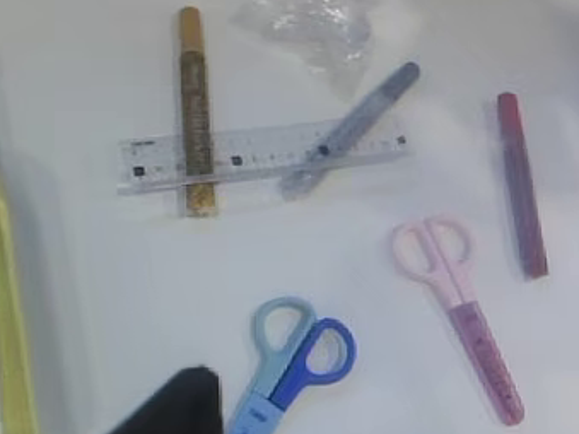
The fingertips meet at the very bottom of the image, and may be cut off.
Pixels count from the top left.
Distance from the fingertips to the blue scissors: two hundred ninety-one millimetres.
